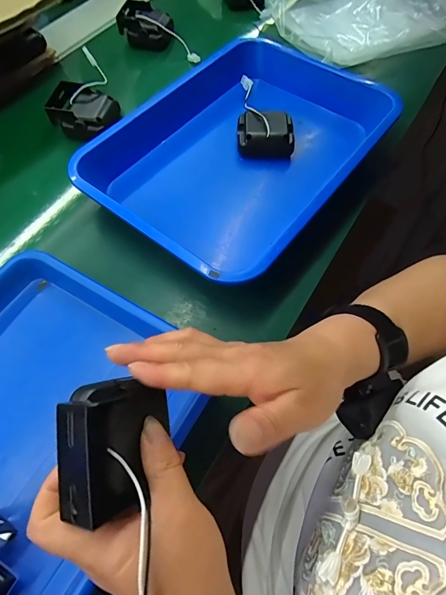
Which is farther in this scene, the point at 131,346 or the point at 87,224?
the point at 87,224

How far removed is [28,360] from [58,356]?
0.029 meters

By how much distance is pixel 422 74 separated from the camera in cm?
56.1

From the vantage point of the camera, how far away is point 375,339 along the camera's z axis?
25.4cm

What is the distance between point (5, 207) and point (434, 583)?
1.740 ft

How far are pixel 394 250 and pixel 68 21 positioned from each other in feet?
3.535

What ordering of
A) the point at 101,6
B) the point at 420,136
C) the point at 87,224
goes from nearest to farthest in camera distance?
the point at 87,224 → the point at 101,6 → the point at 420,136

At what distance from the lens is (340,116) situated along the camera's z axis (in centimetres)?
48.2

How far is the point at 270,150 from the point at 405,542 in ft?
1.336

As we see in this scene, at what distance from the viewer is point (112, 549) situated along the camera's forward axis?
0.555 ft

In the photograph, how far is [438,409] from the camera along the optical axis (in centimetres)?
22.2

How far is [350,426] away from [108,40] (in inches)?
28.19

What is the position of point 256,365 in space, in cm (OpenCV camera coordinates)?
(2.0, 4.1, 20.4)

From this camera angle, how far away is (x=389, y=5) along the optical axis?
607 mm

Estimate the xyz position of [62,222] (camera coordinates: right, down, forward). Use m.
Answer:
(-0.195, -0.091, 0.413)

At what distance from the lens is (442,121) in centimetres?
81.2

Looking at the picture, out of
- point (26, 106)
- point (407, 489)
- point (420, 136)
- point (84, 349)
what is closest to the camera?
point (407, 489)

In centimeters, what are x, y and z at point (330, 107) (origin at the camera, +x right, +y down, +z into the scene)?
(15.3, -27.1, 48.6)

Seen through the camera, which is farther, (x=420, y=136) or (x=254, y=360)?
(x=420, y=136)

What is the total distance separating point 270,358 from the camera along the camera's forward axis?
20.9 cm

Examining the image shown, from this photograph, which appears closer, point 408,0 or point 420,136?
point 408,0

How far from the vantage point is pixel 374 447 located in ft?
0.773

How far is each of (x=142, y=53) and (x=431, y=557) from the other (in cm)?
75.2
